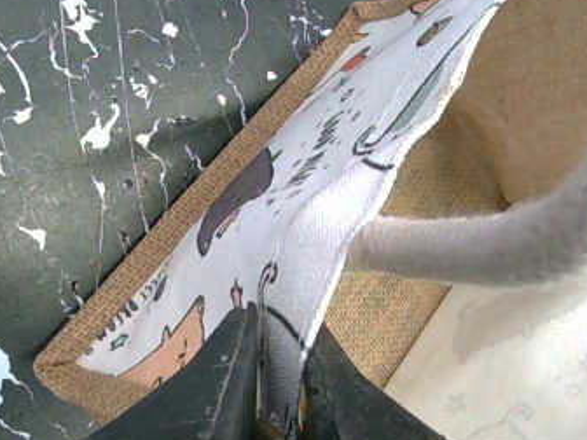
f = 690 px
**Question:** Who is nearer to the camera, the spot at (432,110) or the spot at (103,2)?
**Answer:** The spot at (432,110)

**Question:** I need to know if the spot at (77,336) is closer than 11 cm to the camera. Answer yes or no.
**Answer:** No

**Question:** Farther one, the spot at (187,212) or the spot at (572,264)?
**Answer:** The spot at (187,212)

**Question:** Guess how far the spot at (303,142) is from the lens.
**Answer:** 20.6 cm

